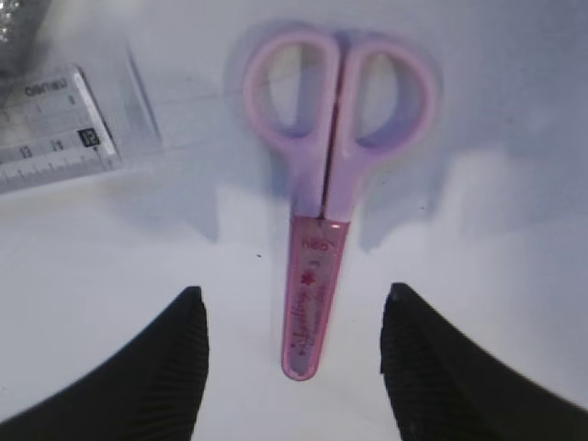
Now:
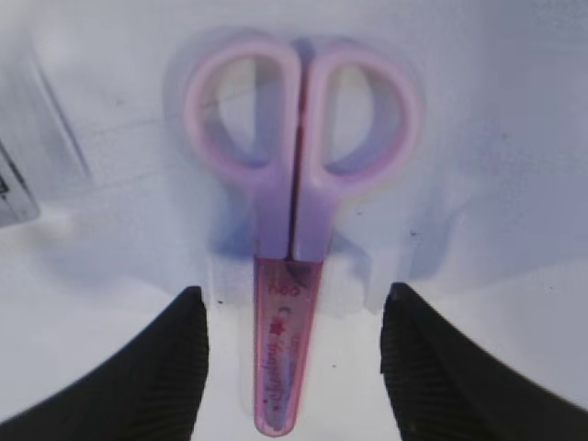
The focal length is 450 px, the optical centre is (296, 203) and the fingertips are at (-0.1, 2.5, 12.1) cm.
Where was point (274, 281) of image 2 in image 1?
[307, 237]
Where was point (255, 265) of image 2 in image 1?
[291, 223]
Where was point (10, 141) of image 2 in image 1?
[102, 105]
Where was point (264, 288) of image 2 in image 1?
[297, 243]
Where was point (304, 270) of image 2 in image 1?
[333, 229]
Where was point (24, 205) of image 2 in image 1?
[110, 156]
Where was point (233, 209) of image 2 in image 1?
[276, 173]
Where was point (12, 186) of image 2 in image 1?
[104, 140]
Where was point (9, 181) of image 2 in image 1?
[102, 136]
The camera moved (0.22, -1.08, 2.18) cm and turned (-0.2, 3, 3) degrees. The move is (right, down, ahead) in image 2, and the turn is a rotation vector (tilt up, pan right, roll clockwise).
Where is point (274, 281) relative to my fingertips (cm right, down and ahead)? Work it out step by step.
Match in image 1: (307, 237)
Lens distortion: small
Corrected for the turn = (307, 237) rotated by (0.2, -3, -3) degrees = (285, 235)
Shift in y = 235 - 281 = -46 px
Pixels from centre = 235 - 203 = 32 px
Depth = (focal length * move down - pixels from centre * move ahead) / shift = (450 * (-1.08) - 32 * 2.18) / (-46) = (-486 - 69.76) / (-46) = -555.76 / (-46) = 12.1 cm
Right of the camera = (x - centre x) * depth / focal length = (274 - 296) * 12.1 / 450 = -0.6 cm
Down from the camera = (y - centre y) * depth / focal length = (281 - 203) * 12.1 / 450 = 2.1 cm
Offset = (right, down, depth) - fingertips = (-0.6, 2.1, 12.1) - (-0.1, 2.5, 12.1) = (-0.5, -0.4, 0.0) cm
Between the fingers? yes
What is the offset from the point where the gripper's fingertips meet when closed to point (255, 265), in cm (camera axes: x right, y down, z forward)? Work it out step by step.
Match in image 1: (291, 223)
Lens distortion: small
Corrected for the turn = (291, 223) rotated by (0.2, -3, -3) degrees = (268, 222)
Shift in y = 222 - 265 = -43 px
Pixels from centre = 222 - 203 = 19 px
Depth = (focal length * move down - pixels from centre * move ahead) / shift = (450 * (-1.08) - 19 * 2.18) / (-43) = (-486 - 41.42) / (-43) = -527.42 / (-43) = 12.3 cm
Right of the camera = (x - centre x) * depth / focal length = (255 - 296) * 12.3 / 450 = -1.1 cm
Down from the camera = (y - centre y) * depth / focal length = (265 - 203) * 12.3 / 450 = 1.7 cm
Offset = (right, down, depth) - fingertips = (-1.1, 1.7, 12.3) - (-0.1, 2.5, 12.1) = (-1.0, -0.8, 0.2) cm
Between the fingers? maybe
